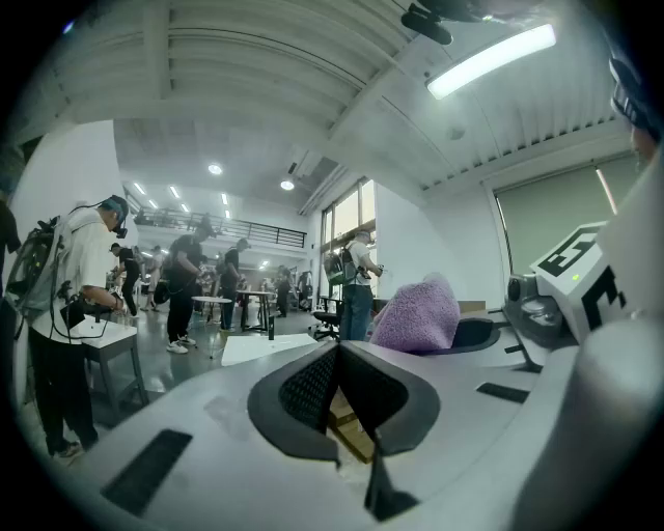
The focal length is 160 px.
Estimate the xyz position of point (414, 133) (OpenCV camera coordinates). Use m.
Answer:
(0.912, -1.472, 1.333)

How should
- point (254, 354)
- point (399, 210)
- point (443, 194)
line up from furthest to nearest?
point (399, 210) → point (443, 194) → point (254, 354)

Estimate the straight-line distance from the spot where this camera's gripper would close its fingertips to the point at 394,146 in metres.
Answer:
2.210

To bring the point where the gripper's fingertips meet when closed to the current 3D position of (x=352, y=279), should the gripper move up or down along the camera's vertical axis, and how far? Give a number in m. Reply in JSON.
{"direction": "down", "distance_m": 0.114}

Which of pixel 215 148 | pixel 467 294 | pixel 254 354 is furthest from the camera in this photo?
pixel 215 148

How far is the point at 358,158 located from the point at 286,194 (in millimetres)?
5418

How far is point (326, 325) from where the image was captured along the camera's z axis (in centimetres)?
263.8

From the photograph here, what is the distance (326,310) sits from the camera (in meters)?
2.788

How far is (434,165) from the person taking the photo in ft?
5.761

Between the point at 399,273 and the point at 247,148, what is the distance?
19.409ft

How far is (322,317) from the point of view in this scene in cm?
243.0

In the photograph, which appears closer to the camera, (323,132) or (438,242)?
(323,132)

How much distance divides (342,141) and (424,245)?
1986 mm

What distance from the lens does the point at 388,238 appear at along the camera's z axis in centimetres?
312.3

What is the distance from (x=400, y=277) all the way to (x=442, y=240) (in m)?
0.987

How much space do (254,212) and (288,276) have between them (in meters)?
3.721

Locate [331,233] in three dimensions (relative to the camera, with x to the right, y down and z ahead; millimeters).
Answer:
(-66, -1140, 5820)

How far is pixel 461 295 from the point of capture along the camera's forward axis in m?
1.795

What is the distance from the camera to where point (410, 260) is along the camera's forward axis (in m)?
2.608

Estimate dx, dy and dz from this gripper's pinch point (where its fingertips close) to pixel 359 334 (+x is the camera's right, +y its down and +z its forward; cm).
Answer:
(27.6, 71.2, 148.8)

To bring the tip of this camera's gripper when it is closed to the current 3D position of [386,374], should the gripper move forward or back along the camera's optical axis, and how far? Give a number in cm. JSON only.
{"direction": "back", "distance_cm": 4.9}

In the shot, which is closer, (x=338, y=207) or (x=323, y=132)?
(x=323, y=132)

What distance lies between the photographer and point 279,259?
20.560 feet

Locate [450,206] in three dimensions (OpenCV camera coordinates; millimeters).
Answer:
(1798, -876, 1986)

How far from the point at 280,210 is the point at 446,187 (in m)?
6.282

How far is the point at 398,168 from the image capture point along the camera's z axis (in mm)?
1951

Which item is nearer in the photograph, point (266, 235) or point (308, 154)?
point (308, 154)
